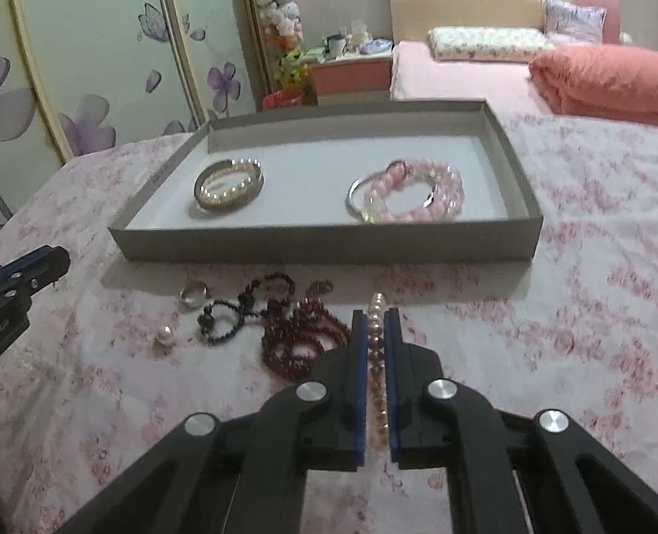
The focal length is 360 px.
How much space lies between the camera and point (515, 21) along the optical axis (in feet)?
4.975

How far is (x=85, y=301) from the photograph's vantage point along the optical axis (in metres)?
0.255

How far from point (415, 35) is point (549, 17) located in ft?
2.710

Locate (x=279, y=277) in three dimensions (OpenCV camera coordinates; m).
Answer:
(-0.031, 0.007, 0.227)

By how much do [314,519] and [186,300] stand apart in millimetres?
164

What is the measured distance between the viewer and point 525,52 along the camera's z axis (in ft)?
4.337

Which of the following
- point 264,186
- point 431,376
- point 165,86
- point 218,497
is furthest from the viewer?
point 165,86

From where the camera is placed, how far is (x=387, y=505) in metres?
0.128

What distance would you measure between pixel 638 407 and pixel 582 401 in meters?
0.034

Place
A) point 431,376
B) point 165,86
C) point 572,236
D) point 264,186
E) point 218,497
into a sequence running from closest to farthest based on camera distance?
point 218,497 → point 431,376 → point 572,236 → point 264,186 → point 165,86

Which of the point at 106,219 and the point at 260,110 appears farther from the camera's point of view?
the point at 260,110

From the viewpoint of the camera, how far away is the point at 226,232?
231 millimetres

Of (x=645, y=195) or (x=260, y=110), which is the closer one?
(x=645, y=195)

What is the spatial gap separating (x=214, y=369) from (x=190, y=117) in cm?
162.3

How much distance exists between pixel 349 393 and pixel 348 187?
0.238m

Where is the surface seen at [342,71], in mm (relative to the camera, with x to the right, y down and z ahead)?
(49, -1062, 1758)

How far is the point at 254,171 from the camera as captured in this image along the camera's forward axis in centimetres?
33.0

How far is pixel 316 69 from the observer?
70.26 inches

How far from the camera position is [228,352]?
202 millimetres

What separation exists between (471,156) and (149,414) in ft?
1.063

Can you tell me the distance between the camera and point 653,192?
0.220 m

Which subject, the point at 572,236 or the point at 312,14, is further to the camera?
the point at 312,14

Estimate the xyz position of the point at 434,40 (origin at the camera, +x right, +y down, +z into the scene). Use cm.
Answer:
(52.0, -116.5, 153.3)
